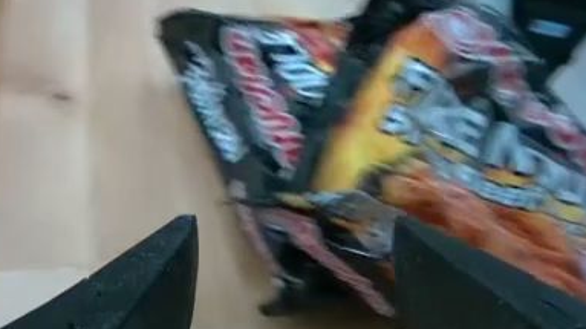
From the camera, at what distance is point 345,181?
0.427 feet

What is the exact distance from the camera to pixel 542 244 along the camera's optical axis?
139 millimetres

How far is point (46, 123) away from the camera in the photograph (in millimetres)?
167

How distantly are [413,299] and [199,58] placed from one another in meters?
0.13

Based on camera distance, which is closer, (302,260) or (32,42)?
(302,260)

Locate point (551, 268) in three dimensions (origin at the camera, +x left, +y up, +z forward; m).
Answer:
(-0.067, -0.027, 0.136)

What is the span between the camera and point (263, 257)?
0.16 metres

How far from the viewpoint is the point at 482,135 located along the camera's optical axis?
150mm

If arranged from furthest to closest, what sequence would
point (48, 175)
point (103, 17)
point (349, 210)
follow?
point (103, 17)
point (48, 175)
point (349, 210)

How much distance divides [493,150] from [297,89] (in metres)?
0.07

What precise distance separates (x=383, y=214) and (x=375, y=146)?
0.02 metres

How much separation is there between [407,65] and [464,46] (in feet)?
0.08

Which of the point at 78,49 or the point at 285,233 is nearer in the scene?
the point at 285,233

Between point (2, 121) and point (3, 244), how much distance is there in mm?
50

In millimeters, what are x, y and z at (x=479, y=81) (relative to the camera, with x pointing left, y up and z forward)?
(-57, 25, 156)

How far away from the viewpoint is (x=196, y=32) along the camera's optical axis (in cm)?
19.2

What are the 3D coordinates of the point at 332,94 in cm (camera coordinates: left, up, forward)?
(-1.2, 2.2, 15.2)

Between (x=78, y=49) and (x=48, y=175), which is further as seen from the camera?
(x=78, y=49)

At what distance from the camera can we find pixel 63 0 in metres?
0.22

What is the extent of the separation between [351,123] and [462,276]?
6.8 cm

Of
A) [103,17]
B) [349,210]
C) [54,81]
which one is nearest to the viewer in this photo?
[349,210]

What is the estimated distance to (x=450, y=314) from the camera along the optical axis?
0.08 m

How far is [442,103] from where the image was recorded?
14.8 centimetres
